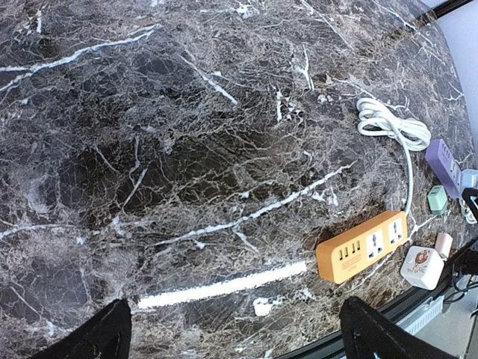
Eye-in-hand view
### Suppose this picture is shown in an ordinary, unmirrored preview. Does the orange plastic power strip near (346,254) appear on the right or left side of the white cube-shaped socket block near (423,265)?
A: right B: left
B: left

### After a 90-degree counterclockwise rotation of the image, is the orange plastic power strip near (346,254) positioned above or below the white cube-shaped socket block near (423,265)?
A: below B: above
A: below

